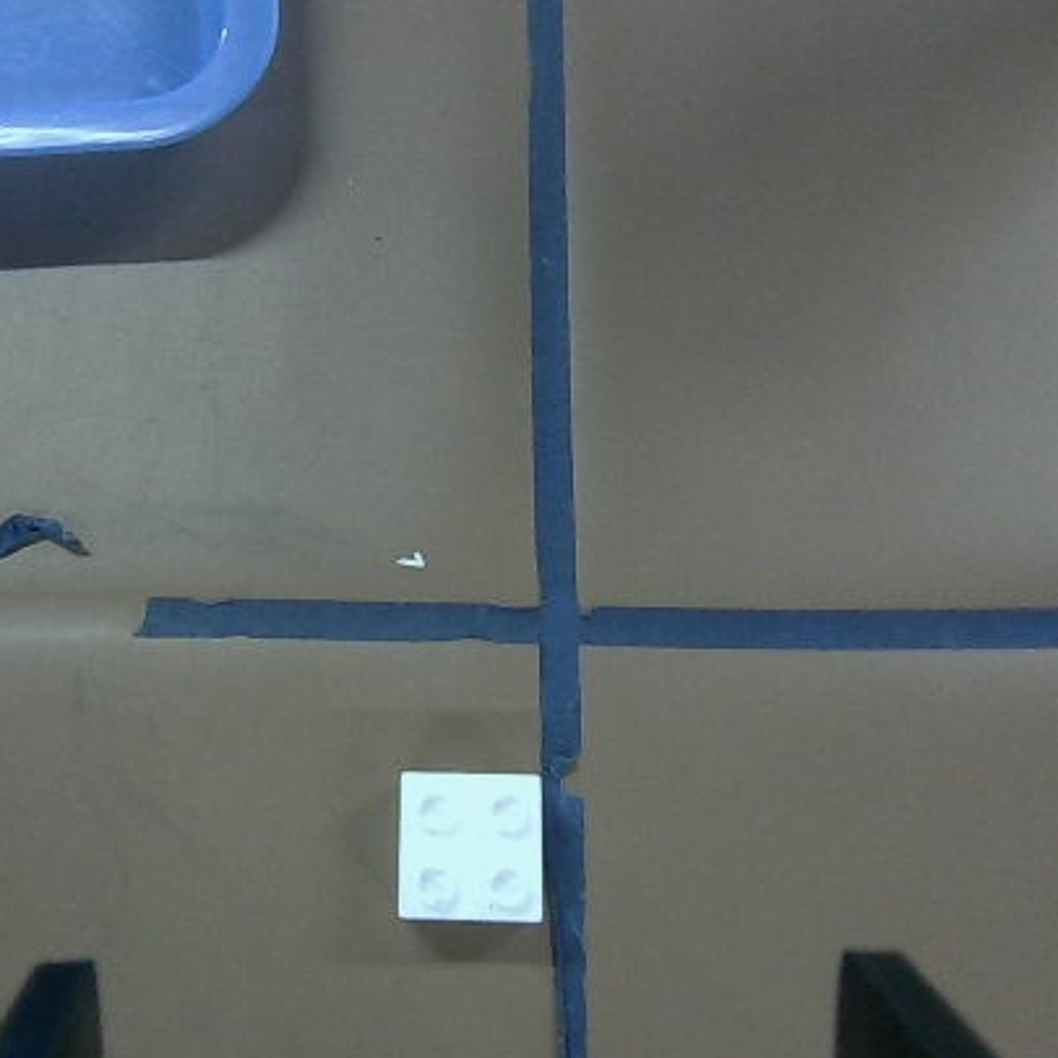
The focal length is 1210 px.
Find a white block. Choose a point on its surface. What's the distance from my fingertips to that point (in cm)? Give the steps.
Where the fingertips would meet: at (461, 986), depth ≈ 16.0 cm
White block: at (467, 856), depth ≈ 26.8 cm
Forward = object depth - fingertip depth = 26.8 - 16.0 = 10.8 cm
Right of the fingertips ≈ 0.9 cm
Down from the fingertips ≈ 1.0 cm
Distance = √(forward² + right² + down²) = √(10.8² + 0.9² + 1.0²) = 10.9 cm
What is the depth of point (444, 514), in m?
0.309
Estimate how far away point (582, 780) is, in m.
0.291
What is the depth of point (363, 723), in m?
0.296
